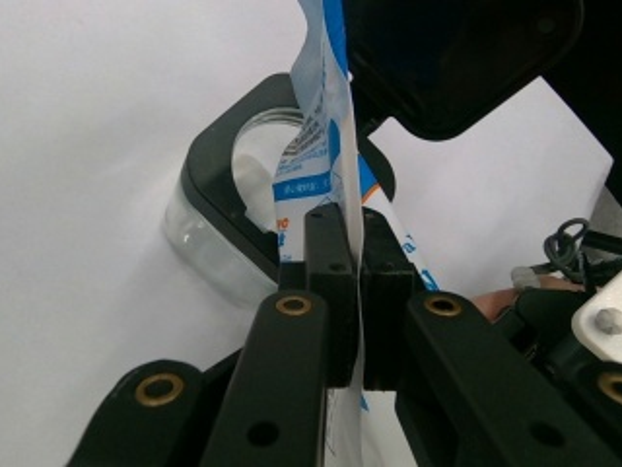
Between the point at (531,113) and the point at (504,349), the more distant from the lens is the point at (531,113).
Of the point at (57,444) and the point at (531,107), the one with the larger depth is the point at (531,107).
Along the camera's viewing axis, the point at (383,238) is 9.9 cm out.
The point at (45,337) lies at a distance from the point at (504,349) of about 19.1 cm.
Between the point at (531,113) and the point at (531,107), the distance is 0.7 cm.
